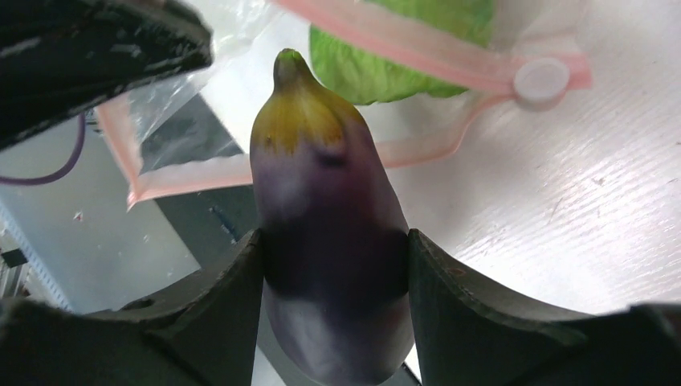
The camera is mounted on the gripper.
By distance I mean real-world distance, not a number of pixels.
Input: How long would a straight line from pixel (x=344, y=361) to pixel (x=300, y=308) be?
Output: 2.6 cm
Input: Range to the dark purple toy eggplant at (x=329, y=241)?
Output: 11.6 cm
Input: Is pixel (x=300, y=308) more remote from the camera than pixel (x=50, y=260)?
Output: no
